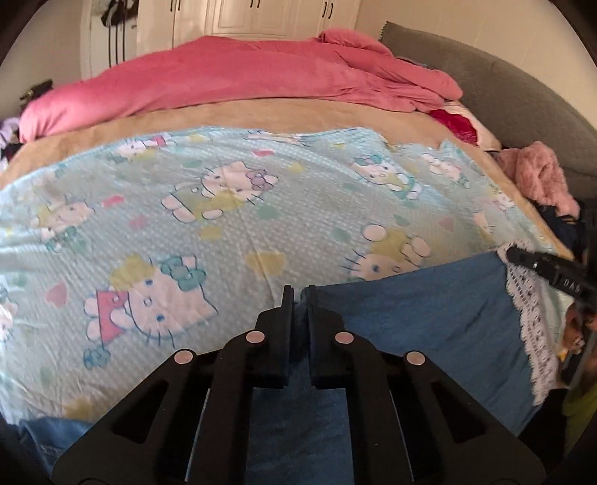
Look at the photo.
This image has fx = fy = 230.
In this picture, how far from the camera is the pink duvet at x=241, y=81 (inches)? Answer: About 18.2in.
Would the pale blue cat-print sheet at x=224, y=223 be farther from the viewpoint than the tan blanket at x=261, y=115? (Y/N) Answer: N.
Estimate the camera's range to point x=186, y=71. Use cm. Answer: About 40.2cm.
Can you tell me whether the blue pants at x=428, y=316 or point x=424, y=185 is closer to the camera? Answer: The blue pants at x=428, y=316.
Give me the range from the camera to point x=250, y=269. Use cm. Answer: About 18.7cm.
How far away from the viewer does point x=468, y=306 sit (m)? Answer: About 0.151m.
